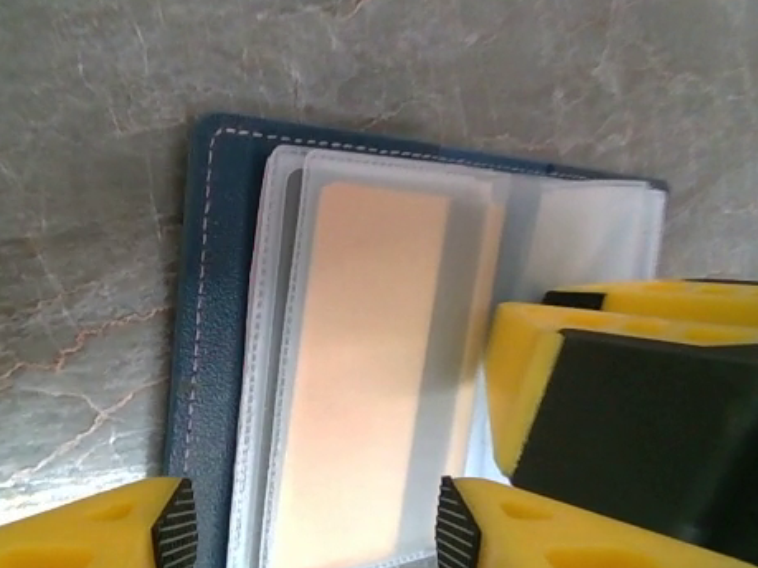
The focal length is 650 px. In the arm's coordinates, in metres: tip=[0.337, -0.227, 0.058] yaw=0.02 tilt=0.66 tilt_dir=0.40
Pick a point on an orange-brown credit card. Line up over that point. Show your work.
Orange-brown credit card: at (365, 365)
Going straight down, the gripper lands at: (199, 413)
Error right in the image ≈ 0.038 m
Error up in the image ≈ 0.002 m
Image right, in the arm's axes = (cos(yaw), sin(yaw)) = (cos(0.02), sin(0.02)) = (1.000, 0.020)
Image up, in the arm's axes = (-sin(yaw), cos(yaw)) = (-0.020, 1.000)
Move = error right * image right + error up * image up = 0.038 * (1.000, 0.020) + 0.002 * (-0.020, 1.000) = (0.038, 0.003) m
New position = tip + move = (0.337, -0.227) + (0.038, 0.003) = (0.375, -0.224) m
Length of the move = sqrt(0.038^2 + 0.003^2) = 0.038 m
Lined up already (within 0.02 m)? 0.038 >= 0.02, so no
